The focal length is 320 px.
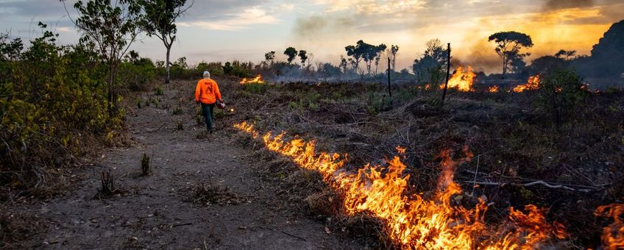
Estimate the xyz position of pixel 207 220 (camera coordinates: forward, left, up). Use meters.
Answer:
(4.23, 1.39, -1.26)

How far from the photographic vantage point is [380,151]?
625 centimetres

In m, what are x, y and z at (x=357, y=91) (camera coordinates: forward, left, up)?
(19.05, -2.70, 2.00)

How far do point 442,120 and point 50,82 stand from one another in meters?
10.5

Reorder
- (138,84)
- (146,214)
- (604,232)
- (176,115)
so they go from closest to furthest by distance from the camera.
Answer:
1. (604,232)
2. (146,214)
3. (176,115)
4. (138,84)

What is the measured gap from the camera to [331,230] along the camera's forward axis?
13.5 feet

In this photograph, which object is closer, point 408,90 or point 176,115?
point 176,115

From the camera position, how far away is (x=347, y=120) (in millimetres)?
10547

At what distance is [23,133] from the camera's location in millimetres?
4930

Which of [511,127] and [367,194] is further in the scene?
[511,127]

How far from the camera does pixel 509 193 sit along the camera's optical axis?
14.7ft

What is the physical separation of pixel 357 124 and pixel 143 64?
17.7 m

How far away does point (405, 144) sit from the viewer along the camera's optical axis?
241 inches

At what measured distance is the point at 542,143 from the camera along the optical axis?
7770 mm

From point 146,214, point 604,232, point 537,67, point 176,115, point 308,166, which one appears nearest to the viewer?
point 604,232

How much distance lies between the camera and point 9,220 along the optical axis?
11.7ft

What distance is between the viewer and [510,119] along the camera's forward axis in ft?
35.9

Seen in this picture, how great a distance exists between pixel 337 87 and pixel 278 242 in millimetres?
17622

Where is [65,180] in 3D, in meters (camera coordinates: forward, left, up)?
(4.99, 3.85, -0.87)

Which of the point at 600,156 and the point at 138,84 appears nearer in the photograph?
the point at 600,156

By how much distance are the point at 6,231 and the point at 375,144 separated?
583 centimetres

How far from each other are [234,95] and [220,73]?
46.3ft

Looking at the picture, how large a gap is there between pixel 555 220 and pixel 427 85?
12.0 metres
